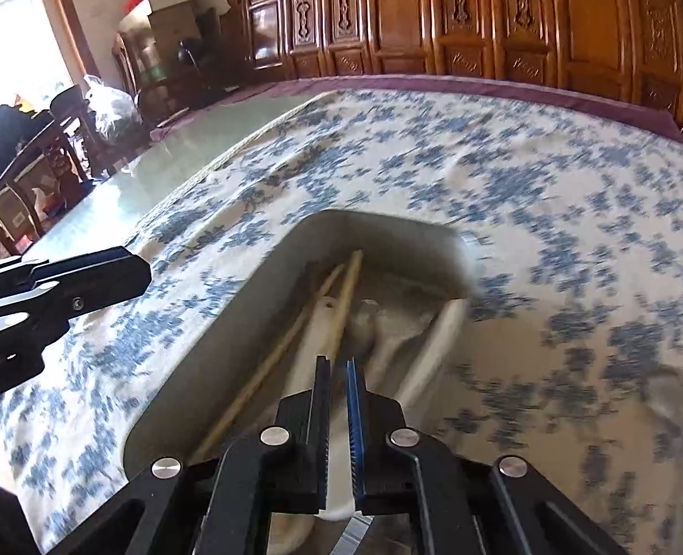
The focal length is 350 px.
(1) How far is the spot at pixel column 100, row 372 from me, looking through this camera?
A: 9 inches B: 44 inches C: 96 inches D: 20 inches
Solution: A
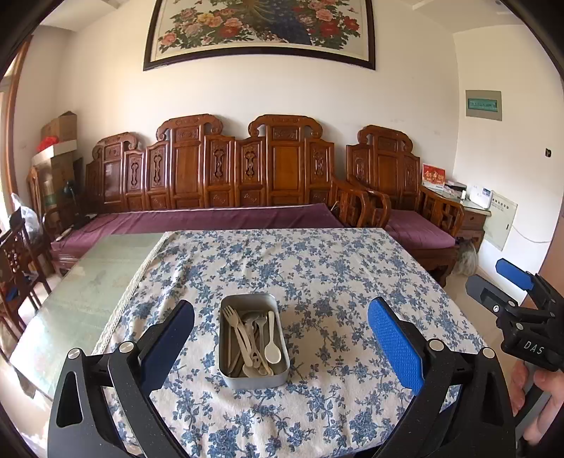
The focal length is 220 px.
(2) How far is the spot at pixel column 165, row 268 from me, looking through this camera?
A: 12 inches B: 25 inches C: 18 inches
Solution: B
